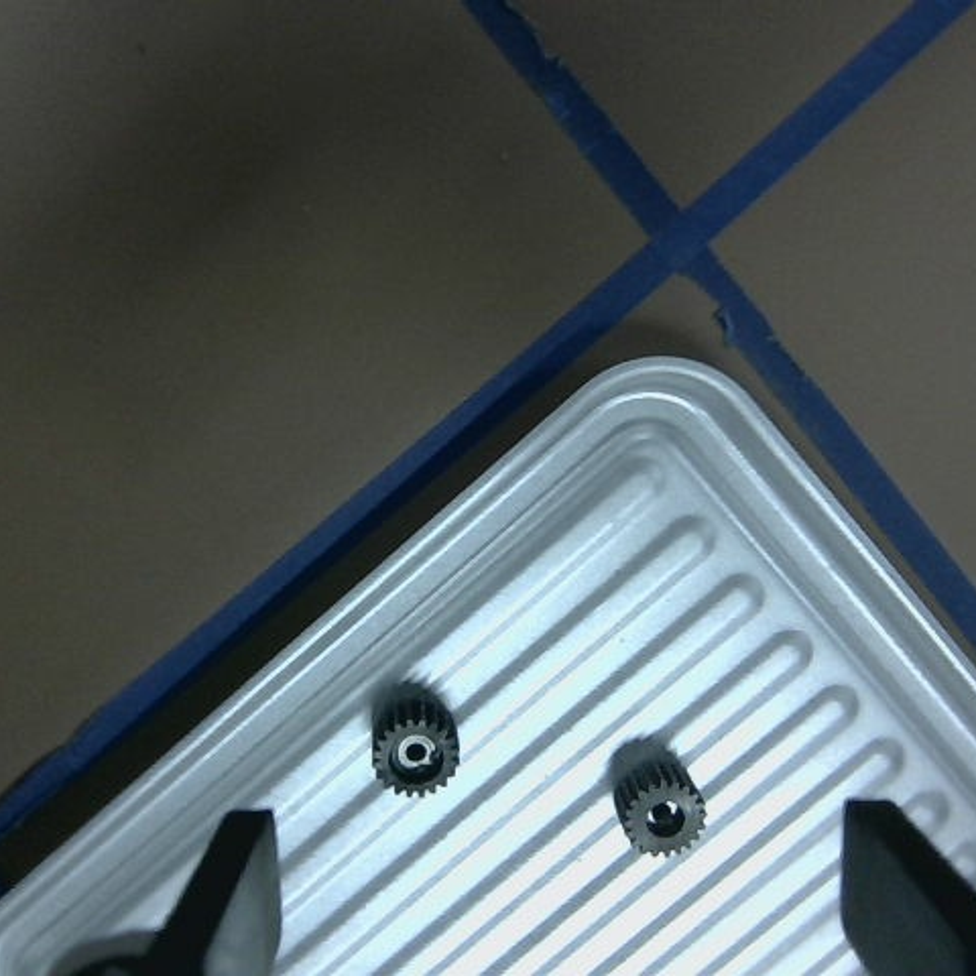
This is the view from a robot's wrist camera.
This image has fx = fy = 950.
<question>width of the bearing gear near (413, 730)? No need to be exact. Reply in plain English.</question>
<answer>About 21 mm across.</answer>
<question>What depth would a depth sensor at the camera report for the bearing gear near (413, 730)? No need to be exact. Reply in plain English.</question>
<answer>232 mm from the camera.</answer>
